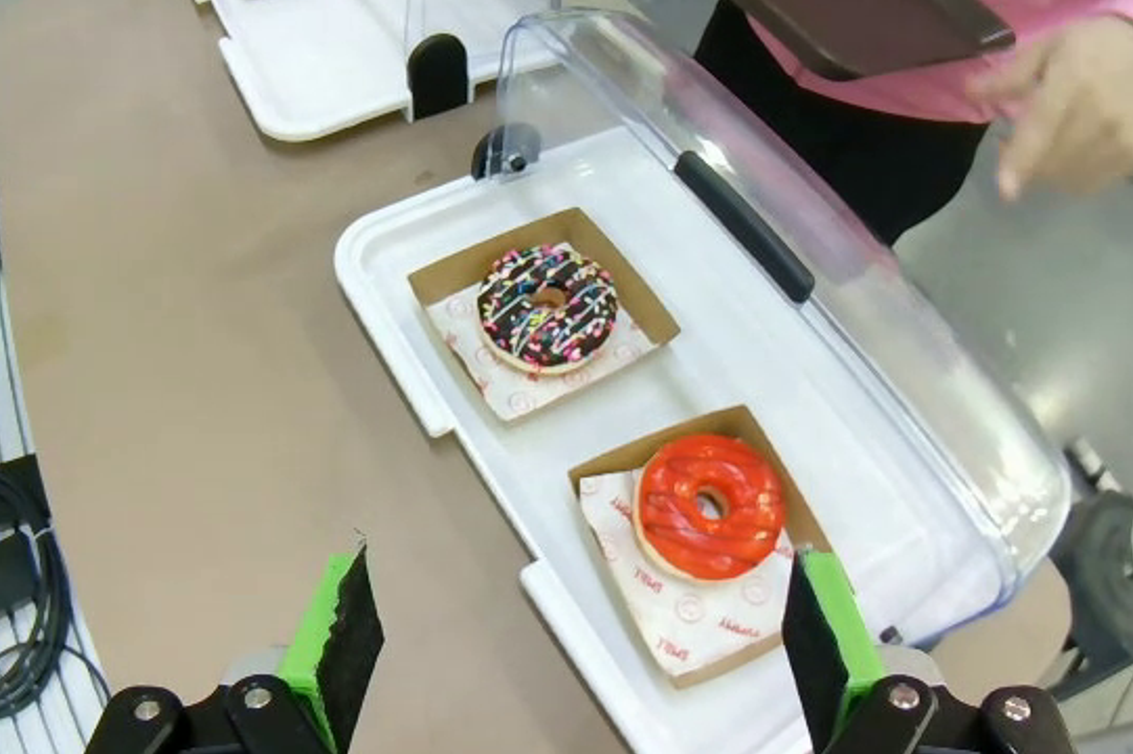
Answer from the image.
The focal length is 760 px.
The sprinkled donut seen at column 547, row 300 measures 0.09m across.
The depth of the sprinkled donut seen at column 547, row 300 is 0.50m.
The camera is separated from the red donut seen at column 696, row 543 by 0.42m.
